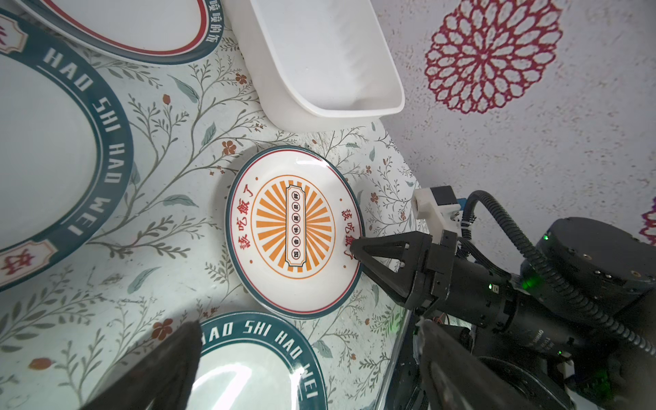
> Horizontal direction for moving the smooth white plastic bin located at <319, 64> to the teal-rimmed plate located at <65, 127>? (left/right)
left
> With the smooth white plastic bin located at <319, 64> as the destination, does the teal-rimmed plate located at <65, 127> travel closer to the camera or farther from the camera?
farther
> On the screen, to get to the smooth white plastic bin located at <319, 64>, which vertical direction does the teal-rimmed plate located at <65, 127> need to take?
up
